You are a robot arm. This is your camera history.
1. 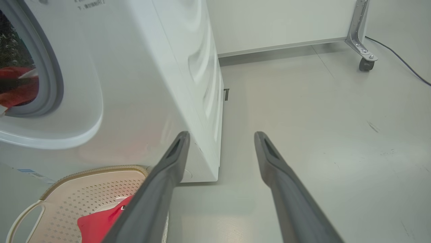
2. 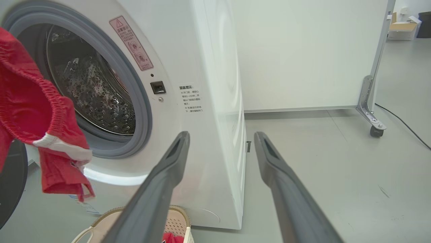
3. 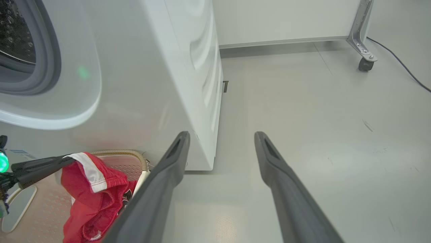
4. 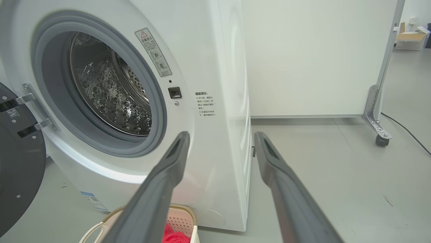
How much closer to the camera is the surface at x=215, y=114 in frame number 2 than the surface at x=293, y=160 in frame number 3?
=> 160 millimeters
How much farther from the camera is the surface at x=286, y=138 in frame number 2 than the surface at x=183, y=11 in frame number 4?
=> 528 millimeters
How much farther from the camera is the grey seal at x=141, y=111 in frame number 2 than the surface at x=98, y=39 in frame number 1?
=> 125 millimeters
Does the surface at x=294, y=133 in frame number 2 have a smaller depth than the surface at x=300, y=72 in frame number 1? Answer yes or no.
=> no
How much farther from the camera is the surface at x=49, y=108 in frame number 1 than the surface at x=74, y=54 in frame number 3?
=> 48 millimeters
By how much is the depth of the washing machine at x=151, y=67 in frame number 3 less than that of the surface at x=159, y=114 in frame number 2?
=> 93 millimeters
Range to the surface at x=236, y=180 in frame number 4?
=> approximately 322 millimeters
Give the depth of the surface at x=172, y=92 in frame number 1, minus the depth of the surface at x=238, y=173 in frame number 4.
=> -145 millimeters
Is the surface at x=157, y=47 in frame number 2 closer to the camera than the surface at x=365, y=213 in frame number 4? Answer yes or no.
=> yes
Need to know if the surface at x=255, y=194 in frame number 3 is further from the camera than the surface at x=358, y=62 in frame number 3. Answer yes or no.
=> no
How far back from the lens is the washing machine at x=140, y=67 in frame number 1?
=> approximately 165 millimeters
